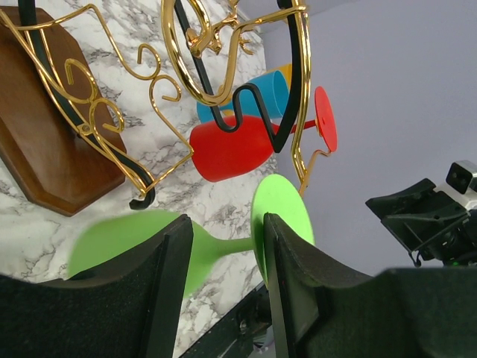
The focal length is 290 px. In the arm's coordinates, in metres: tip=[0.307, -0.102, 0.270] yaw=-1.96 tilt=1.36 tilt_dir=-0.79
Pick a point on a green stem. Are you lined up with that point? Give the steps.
Green stem: at (224, 245)
Spot straight below the gripper: (227, 219)
Gap right in the image ≈ 0.025 m
Gap up in the image ≈ -0.011 m
Image right, in the arm's axes = (cos(yaw), sin(yaw)) = (cos(-1.96), sin(-1.96)) = (-0.379, -0.925)
Image up, in the arm's axes = (-sin(yaw), cos(yaw)) = (0.925, -0.379)
Move = gap right * image right + gap up * image up = 0.025 * (-0.379, -0.925) + (-0.011) * (0.925, -0.379) = (-0.020, -0.019) m
Target = tip + move = (0.307, -0.102) + (-0.020, -0.019) = (0.287, -0.121) m
Distance to move = sqrt((-0.020)^2 + (-0.019)^2) = 0.028 m
Lined up (within 0.02 m)? 0.028 >= 0.02, so no
